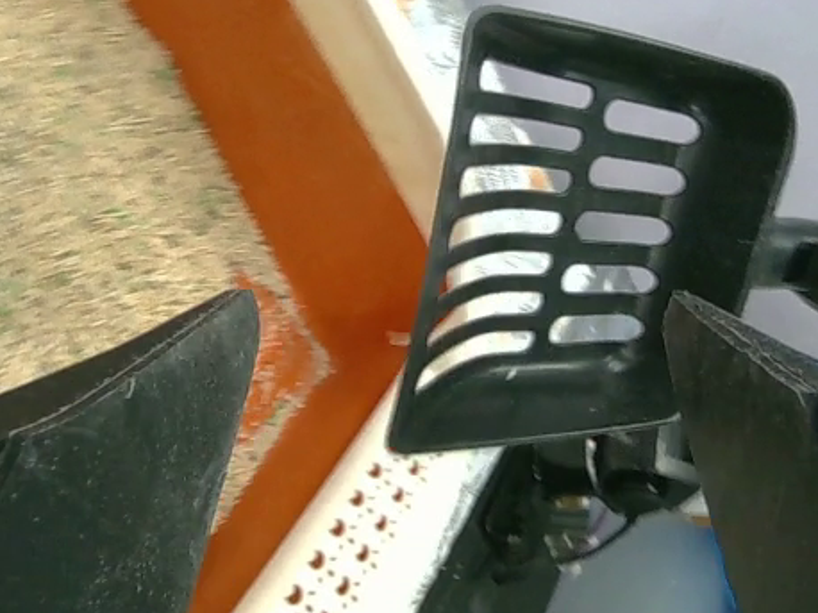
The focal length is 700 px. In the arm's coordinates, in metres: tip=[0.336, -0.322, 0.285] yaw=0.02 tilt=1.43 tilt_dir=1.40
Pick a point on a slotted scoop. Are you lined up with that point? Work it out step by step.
Slotted scoop: at (733, 172)
Where the gripper would land if lowered straight down: (441, 314)
Error right in the image ≈ 0.069 m
Error up in the image ≈ 0.051 m
Image right, in the arm's axes = (cos(yaw), sin(yaw)) = (cos(0.02), sin(0.02)) = (1.000, 0.020)
Image up, in the arm's axes = (-sin(yaw), cos(yaw)) = (-0.020, 1.000)
Move = error right × image right + error up × image up = 0.069 × (1.000, 0.020) + 0.051 × (-0.020, 1.000) = (0.068, 0.052) m
New position = tip + move = (0.336, -0.322) + (0.068, 0.052) = (0.404, -0.270) m
Length of the move = √(0.068² + 0.052²) = 0.086 m
Lined up (within 0.02 m)? 0.086 ≥ 0.02, so no
